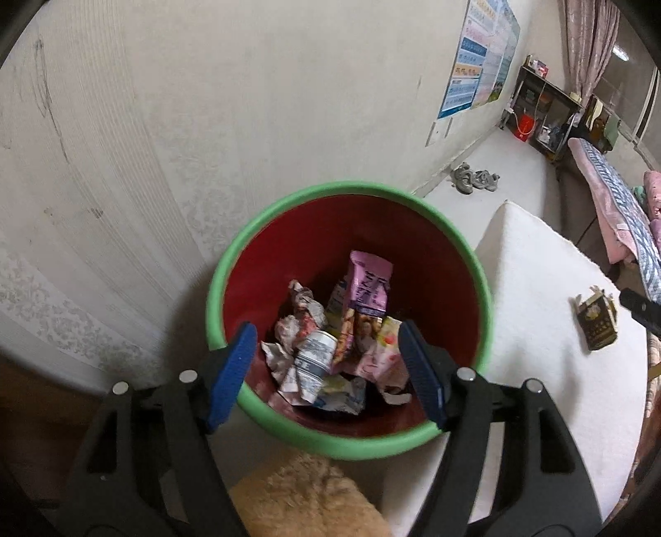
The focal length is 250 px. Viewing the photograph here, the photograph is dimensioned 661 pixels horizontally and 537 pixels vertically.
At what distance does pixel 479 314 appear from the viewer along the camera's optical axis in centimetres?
19.8

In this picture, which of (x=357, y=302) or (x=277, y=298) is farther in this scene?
(x=277, y=298)

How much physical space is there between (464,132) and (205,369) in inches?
49.93

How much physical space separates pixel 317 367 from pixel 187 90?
0.317 metres

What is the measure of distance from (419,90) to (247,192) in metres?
0.442

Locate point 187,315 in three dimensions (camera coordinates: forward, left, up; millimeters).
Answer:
(358, 230, -87)

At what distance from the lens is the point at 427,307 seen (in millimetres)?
279

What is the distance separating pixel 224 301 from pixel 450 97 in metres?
0.816

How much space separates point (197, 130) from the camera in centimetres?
19.9

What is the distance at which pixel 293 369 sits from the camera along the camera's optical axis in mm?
274

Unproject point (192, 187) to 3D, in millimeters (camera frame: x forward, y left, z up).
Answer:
(239, 149, 81)

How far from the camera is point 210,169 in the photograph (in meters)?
0.244

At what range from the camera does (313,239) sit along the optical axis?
0.988 feet

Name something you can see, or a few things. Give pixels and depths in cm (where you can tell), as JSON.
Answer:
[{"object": "flowered paper cup", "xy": [316, 359], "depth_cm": 27.7}, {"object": "pink strawberry wrapper", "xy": [378, 357], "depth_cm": 25.6}, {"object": "tan furry cushion", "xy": [306, 500]}, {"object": "brown wrapper", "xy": [595, 322]}]

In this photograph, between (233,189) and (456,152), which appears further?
(456,152)

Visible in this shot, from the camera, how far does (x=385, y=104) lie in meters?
0.399

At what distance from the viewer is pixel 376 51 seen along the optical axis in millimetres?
282

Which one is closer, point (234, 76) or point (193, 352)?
point (234, 76)
